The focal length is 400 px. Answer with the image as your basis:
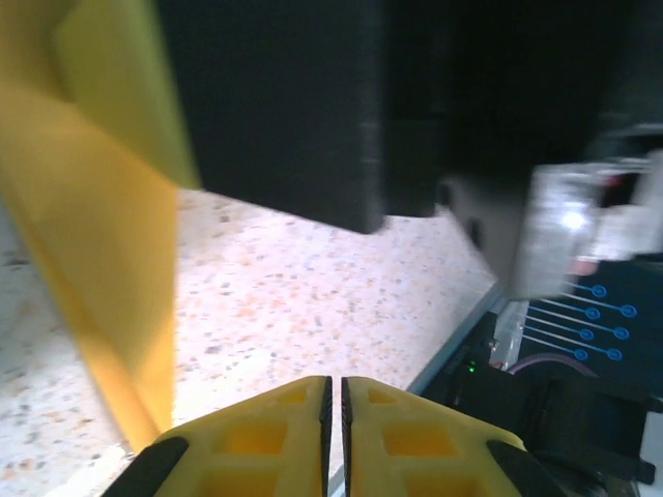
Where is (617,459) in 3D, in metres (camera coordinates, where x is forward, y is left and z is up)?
(0.260, -0.186, -0.137)

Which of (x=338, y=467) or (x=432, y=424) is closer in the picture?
(x=432, y=424)

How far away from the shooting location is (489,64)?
0.062 m

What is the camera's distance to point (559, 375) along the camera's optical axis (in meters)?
0.319

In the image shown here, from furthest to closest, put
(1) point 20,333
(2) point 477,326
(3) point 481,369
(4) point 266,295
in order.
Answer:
(2) point 477,326
(3) point 481,369
(4) point 266,295
(1) point 20,333

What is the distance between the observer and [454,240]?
296 mm

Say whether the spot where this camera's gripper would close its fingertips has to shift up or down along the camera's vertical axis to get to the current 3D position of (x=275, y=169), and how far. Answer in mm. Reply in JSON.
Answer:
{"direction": "up", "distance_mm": 47}

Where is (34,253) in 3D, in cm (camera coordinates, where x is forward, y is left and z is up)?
(8.7, 6.5, -0.1)

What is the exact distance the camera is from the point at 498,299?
0.460 metres

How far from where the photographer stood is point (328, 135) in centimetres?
6.2

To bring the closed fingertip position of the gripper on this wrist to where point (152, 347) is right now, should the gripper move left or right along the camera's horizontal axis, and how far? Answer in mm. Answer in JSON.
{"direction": "left", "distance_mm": 53}

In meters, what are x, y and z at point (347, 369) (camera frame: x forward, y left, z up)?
(0.213, -0.008, -0.064)

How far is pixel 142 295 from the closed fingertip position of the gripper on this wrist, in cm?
5.9

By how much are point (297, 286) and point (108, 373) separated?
0.075 m

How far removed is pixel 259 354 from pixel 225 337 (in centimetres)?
2.1

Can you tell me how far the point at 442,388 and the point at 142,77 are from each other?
1.113 ft

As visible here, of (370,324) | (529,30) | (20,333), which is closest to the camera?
(529,30)

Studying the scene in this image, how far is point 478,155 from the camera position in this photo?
0.225 feet

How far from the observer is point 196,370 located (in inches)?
5.15

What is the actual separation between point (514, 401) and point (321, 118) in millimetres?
336

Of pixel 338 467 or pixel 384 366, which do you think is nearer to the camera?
pixel 338 467

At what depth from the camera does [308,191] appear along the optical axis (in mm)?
67

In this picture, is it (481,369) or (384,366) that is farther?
(481,369)

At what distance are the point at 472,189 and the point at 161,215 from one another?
80 mm

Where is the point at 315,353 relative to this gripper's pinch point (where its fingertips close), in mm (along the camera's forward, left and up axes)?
(92, 9, -14)

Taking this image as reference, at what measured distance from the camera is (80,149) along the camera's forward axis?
89 millimetres
